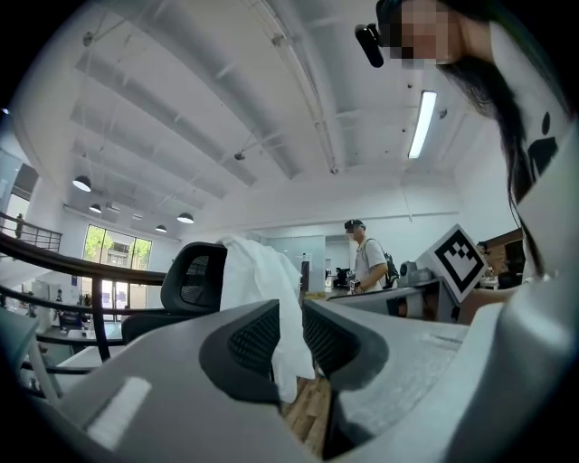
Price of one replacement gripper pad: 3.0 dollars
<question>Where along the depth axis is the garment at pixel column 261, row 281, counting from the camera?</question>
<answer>0.7 feet</answer>
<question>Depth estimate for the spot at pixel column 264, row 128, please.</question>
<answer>7.5 feet</answer>
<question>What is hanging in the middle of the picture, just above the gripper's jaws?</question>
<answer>A white cloth</answer>
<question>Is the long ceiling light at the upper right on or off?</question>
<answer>On</answer>
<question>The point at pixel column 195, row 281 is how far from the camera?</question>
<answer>0.8 feet</answer>
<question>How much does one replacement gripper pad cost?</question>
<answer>3.0 dollars</answer>
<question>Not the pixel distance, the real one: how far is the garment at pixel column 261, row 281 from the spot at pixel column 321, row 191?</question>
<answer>10.6 feet</answer>
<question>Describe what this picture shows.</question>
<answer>A fisheye view from a gripper shows its dark jaws at a white cloth beside a black office chair, with people standing in a bright, high-ceilinged workspace.</answer>
